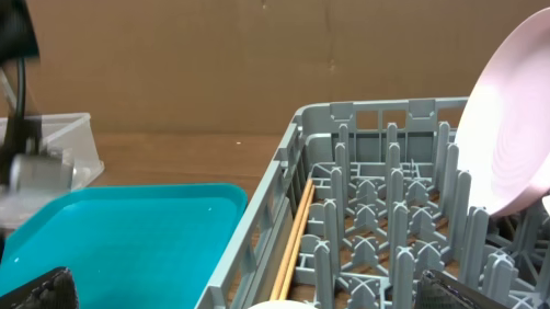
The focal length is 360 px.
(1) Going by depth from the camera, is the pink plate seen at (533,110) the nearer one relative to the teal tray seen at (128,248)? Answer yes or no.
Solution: yes
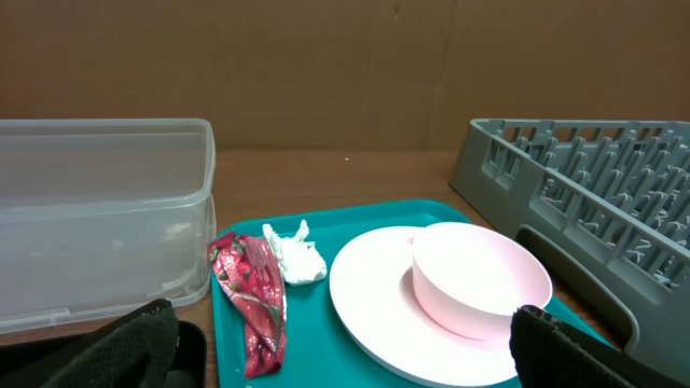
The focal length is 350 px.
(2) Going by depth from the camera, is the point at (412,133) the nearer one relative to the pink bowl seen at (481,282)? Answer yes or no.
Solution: no
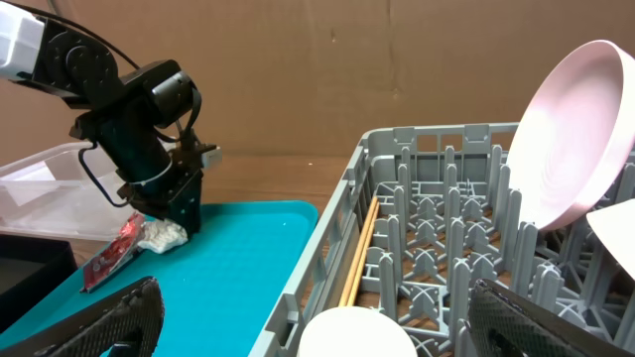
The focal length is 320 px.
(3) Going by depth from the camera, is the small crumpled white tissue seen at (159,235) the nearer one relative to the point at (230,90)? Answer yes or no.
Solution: yes
